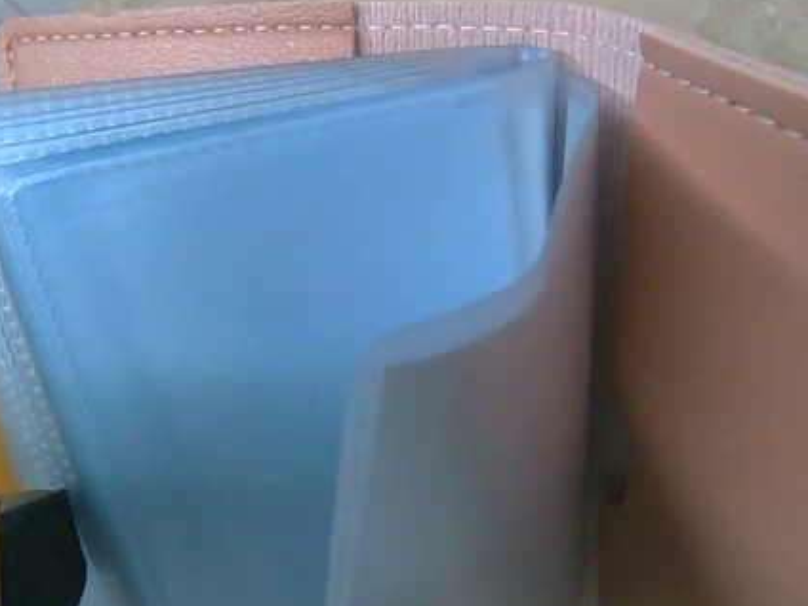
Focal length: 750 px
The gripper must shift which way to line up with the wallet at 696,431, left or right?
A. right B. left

A

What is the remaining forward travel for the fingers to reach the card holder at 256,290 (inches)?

0.2 in

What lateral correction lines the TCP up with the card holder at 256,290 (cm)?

1.8 cm to the left

